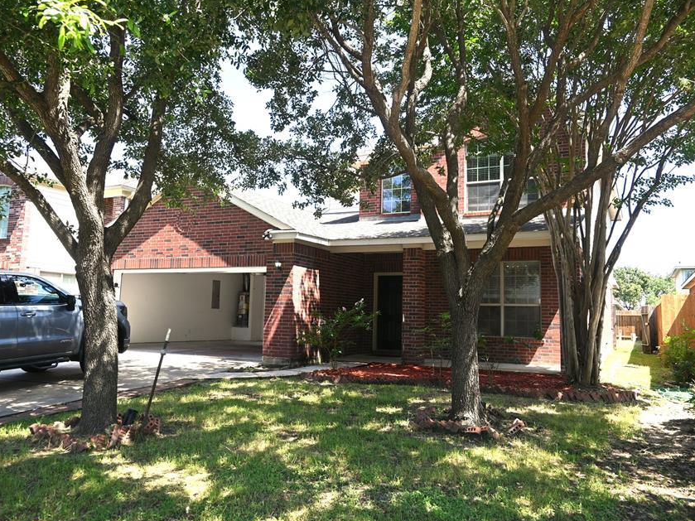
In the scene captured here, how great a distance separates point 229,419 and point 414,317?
644 centimetres

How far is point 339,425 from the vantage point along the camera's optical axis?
654 centimetres

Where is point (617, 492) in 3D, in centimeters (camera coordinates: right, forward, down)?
(231, 448, 198)

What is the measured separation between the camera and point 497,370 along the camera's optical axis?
1108 centimetres

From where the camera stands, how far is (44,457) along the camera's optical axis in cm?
518

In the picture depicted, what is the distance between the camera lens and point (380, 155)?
921 cm

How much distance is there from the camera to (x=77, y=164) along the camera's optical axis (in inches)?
228

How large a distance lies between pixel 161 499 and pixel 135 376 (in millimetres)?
6481

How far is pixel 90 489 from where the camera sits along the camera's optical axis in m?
4.33

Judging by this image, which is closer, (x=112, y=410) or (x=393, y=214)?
(x=112, y=410)

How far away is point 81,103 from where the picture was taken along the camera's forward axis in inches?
279

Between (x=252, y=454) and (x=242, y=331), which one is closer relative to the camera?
(x=252, y=454)

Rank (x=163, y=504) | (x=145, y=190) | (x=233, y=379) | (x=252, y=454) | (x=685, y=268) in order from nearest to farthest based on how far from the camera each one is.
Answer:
(x=163, y=504)
(x=252, y=454)
(x=145, y=190)
(x=233, y=379)
(x=685, y=268)

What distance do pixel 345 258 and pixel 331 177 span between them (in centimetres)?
521

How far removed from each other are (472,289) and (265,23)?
421 cm

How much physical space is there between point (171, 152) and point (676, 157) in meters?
9.21

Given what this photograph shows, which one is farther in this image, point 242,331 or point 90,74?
point 242,331

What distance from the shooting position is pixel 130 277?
16690 millimetres

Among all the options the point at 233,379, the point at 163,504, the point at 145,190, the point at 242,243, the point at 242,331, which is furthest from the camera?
the point at 242,331

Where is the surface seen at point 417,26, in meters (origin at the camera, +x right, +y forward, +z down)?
(0.72, 5.39, -2.42)

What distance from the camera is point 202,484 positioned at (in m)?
4.45

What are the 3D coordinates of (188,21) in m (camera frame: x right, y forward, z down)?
(-1.78, 5.88, -2.69)

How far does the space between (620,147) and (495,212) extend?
3695 mm
